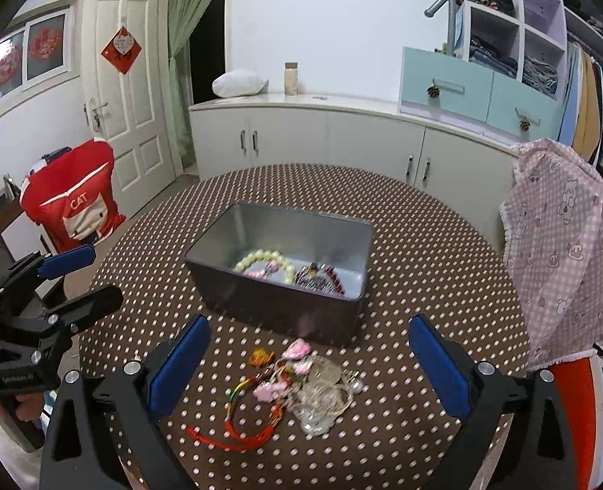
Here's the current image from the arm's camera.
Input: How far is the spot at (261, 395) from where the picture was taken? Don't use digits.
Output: One hundred fifty-five millimetres.
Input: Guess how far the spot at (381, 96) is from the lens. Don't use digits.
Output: One thousand one hundred fifteen millimetres.
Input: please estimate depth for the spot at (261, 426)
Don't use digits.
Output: One hundred forty-two millimetres.
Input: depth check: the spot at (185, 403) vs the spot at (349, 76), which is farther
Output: The spot at (349, 76).
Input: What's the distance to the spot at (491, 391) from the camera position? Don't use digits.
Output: Forty-eight millimetres.
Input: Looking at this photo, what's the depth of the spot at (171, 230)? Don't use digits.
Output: Three hundred twenty-two millimetres.
